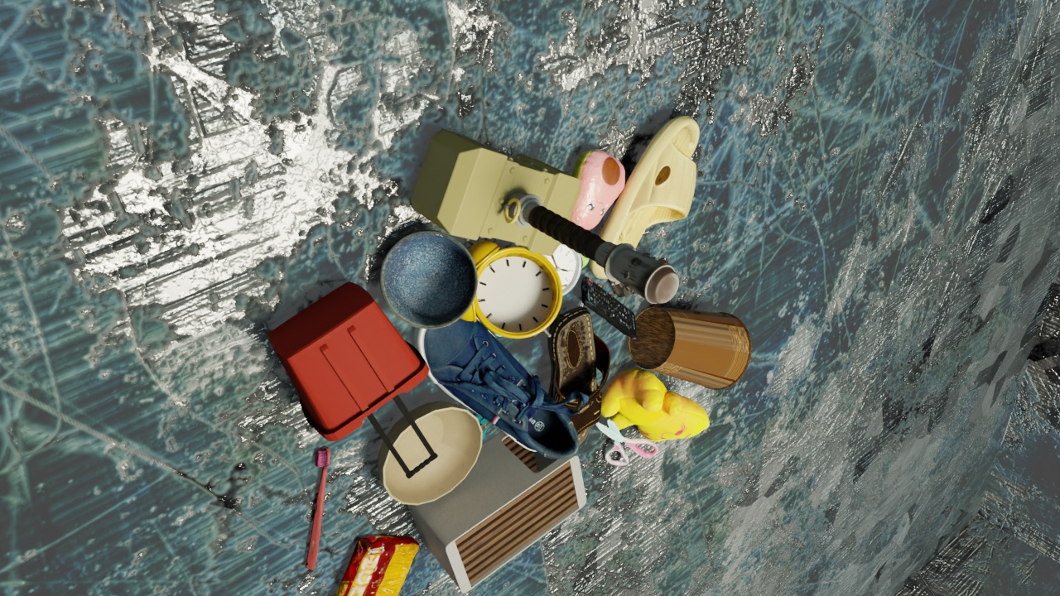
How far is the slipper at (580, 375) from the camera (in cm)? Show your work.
Edges: (576, 307), (582, 443)
Actual size across the view ~ 20.5 cm
Apparent size = sqrt((582 - 576)**2 + (443 - 307)**2) = 136 px
Focal length ~ 760 px
Depth = focal length * actual size / apparent size = 760 * 20.5 / 136 = 114.6 cm
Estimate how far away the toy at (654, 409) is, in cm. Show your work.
Edges: (614, 377), (699, 433)
Actual size across the view ~ 17.2 cm
Apparent size = sqrt((699 - 614)**2 + (433 - 377)**2) = 102 px
Depth = focal length * actual size / apparent size = 760 * 17.2 / 102 = 128.2 cm
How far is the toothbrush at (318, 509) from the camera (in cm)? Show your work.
Edges: (323, 447), (312, 570)
Actual size across the view ~ 16.1 cm
Apparent size = sqrt((323 - 312)**2 + (570 - 447)**2) = 123 px
Depth = focal length * actual size / apparent size = 760 * 16.1 / 123 = 99.5 cm
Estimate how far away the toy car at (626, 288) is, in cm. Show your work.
Edges: (614, 292), (669, 263)
Actual size across the view ~ 9.4 cm
Apparent size = sqrt((669 - 614)**2 + (292 - 263)**2) = 62 px
Depth = focal length * actual size / apparent size = 760 * 9.4 / 62 = 115.2 cm
